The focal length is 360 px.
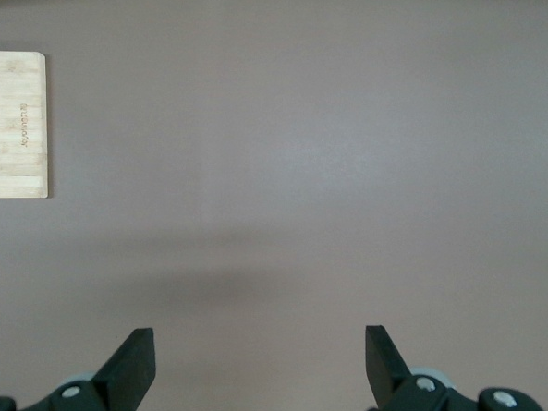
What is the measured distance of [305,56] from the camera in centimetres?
60.0

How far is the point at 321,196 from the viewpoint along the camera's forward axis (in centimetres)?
61.1

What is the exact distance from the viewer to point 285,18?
0.598 m

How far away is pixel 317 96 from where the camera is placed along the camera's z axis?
0.603 metres

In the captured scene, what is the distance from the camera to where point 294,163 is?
1.997 ft

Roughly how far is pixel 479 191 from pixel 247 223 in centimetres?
40.6

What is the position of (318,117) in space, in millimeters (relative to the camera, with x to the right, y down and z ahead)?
(76, -149, 605)

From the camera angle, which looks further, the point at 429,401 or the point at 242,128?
the point at 242,128

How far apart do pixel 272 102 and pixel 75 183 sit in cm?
36.1

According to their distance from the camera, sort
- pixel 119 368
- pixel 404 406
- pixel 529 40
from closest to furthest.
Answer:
pixel 404 406
pixel 119 368
pixel 529 40

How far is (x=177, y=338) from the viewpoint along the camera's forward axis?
24.56 inches

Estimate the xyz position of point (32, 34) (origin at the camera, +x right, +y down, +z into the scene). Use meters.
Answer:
(-0.403, -0.286, 0.602)

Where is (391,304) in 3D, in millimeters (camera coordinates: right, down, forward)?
(205, 172, 618)

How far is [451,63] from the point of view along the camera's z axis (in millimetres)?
598

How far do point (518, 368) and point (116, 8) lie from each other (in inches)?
36.83

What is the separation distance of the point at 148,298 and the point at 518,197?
667 millimetres

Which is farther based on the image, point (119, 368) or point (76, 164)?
point (76, 164)

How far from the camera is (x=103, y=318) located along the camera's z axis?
0.623m

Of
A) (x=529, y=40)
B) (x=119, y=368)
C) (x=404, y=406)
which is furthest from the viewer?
(x=529, y=40)

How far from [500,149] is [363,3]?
1.130ft

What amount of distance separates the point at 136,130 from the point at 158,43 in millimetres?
151

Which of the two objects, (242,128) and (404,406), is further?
(242,128)

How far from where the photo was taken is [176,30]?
0.600 m
